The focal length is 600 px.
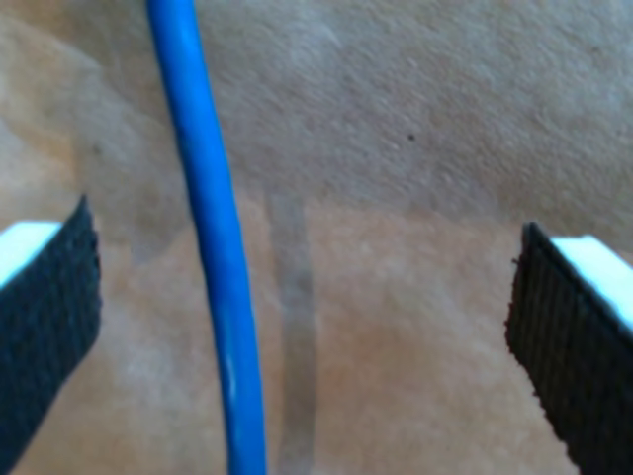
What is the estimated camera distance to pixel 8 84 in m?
0.156

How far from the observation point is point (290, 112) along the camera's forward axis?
15.1cm

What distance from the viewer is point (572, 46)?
137mm

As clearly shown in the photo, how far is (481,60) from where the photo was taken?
14.1 cm

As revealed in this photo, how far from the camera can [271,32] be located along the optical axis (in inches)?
5.66

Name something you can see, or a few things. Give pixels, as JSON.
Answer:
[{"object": "cable", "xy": [213, 248]}]

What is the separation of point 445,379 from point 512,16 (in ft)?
0.323

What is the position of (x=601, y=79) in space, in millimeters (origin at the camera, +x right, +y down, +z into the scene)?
(64, -36, 139)

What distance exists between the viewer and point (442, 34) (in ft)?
0.458

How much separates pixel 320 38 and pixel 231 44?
2.2 centimetres

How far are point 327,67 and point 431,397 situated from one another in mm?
98

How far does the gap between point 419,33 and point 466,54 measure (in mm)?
12

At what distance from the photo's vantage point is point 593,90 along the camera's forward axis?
14.0cm

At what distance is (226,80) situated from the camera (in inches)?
5.90

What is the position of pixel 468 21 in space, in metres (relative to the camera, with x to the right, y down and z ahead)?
(0.033, -0.049, 0.138)
